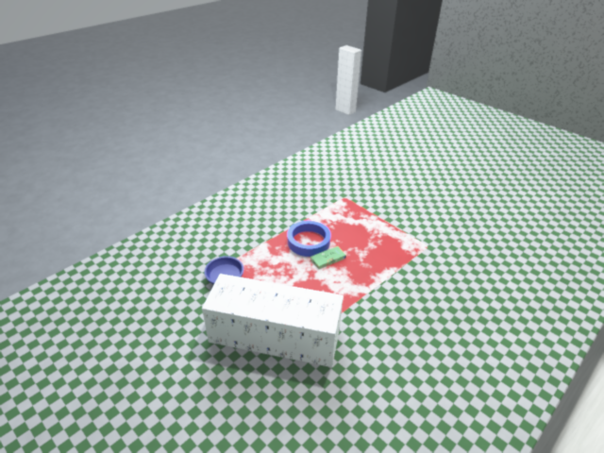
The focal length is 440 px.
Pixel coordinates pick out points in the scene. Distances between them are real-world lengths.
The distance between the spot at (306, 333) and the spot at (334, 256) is 0.271 meters.
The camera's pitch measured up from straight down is 51°.
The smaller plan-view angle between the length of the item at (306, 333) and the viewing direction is 78°.
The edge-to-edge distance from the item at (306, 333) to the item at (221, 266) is 0.044 meters.
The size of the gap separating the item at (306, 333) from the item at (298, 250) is 0.176 meters.
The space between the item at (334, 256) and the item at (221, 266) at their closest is 0.144 meters.
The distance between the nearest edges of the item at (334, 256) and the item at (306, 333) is 0.142 meters.
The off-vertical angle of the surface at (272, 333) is 0°.
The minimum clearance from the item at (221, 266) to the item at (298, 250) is 0.118 meters.
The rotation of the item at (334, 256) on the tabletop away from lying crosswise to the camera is 30°.
